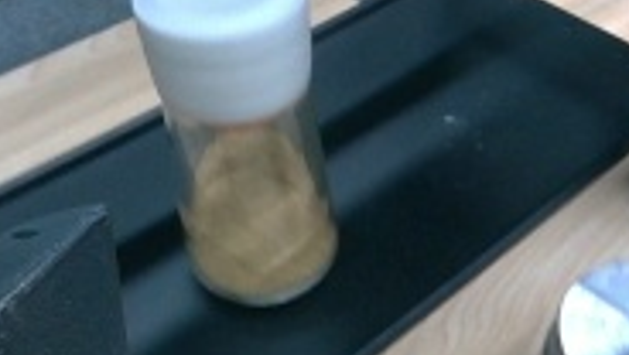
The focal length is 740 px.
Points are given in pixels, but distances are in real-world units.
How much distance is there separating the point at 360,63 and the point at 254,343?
20.2 cm

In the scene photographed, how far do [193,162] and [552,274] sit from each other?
0.167 meters

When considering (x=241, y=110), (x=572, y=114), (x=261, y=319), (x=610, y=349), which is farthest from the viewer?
(x=572, y=114)

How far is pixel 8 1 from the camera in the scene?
2.337 metres

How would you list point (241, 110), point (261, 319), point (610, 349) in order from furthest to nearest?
point (261, 319), point (241, 110), point (610, 349)

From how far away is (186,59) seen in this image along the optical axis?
238 mm

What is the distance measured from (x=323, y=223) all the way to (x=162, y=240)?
0.281 feet

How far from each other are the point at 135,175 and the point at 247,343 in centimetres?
12.2

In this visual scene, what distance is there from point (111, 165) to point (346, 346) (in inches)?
6.56

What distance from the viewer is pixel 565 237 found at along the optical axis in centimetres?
34.1

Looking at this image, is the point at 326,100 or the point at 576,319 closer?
the point at 576,319

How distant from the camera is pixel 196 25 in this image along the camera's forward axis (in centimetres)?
23.3

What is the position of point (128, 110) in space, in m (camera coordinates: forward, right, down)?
(0.446, -0.106, -0.037)

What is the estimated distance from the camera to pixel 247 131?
258 millimetres

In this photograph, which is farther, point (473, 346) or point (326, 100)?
point (326, 100)

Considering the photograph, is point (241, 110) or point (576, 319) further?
point (241, 110)

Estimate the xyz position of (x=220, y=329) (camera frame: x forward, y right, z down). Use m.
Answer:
(0.312, -0.039, 0.064)

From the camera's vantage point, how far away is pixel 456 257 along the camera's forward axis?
330 mm

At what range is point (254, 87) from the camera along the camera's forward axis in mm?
247

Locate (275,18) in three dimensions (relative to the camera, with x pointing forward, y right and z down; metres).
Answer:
(0.239, -0.011, -0.049)

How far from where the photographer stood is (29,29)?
7.272ft

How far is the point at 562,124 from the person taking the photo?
0.395m

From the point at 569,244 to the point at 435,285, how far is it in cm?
7.1
